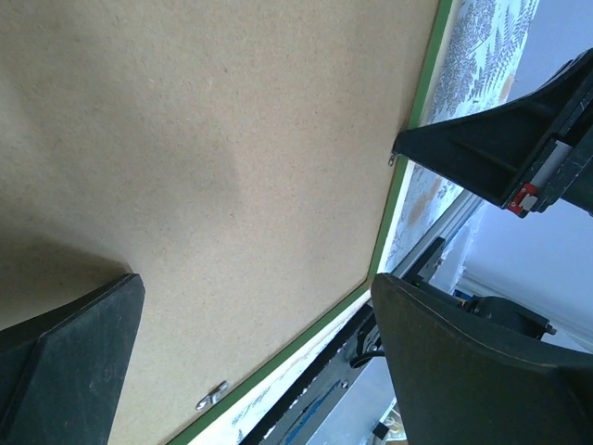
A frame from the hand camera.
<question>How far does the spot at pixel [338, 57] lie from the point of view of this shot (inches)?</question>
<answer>7.6</answer>
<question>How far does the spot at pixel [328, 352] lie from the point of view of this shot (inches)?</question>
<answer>16.1</answer>
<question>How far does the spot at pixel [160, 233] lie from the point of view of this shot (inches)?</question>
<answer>5.8</answer>
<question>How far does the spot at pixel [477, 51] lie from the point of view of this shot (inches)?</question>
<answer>14.9</answer>
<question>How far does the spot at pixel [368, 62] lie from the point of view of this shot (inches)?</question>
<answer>8.6</answer>
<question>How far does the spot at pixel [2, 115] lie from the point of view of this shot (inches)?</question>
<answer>3.5</answer>
